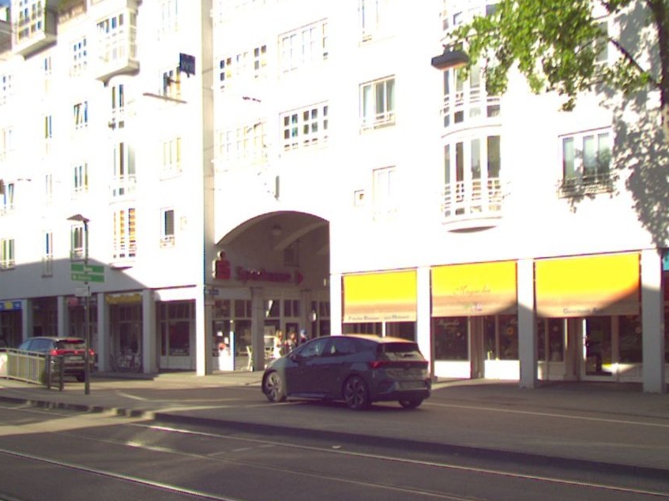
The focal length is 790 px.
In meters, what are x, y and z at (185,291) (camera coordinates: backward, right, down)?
(-33.69, -6.41, 1.74)

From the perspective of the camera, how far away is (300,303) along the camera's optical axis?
34424 millimetres

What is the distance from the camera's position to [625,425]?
13.7 m

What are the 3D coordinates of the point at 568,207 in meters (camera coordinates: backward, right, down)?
(-20.85, 6.06, -1.04)

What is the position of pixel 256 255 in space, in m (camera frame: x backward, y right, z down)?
(-32.26, -3.22, 0.21)

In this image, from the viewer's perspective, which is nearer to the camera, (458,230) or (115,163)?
(458,230)

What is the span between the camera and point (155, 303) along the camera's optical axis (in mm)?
32014

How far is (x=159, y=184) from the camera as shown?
32.0 m

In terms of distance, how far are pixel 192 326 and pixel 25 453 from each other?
24270 mm

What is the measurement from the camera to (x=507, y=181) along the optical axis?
21979mm

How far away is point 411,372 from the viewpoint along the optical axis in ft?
49.2

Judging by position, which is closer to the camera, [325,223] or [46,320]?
[325,223]

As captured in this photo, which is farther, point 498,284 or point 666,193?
point 498,284

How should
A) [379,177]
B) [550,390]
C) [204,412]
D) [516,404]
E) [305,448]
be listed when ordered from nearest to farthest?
[305,448] → [204,412] → [516,404] → [550,390] → [379,177]

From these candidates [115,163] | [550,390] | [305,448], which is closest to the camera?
[305,448]

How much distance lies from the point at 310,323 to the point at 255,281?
12.0 feet

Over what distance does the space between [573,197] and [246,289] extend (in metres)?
14.9

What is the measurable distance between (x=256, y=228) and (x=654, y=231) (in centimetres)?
1703

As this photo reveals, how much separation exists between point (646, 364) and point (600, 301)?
351cm

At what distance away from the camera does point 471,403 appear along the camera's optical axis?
19307mm

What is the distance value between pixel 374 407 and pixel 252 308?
1747 centimetres

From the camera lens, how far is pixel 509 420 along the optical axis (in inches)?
571

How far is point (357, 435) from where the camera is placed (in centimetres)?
1113
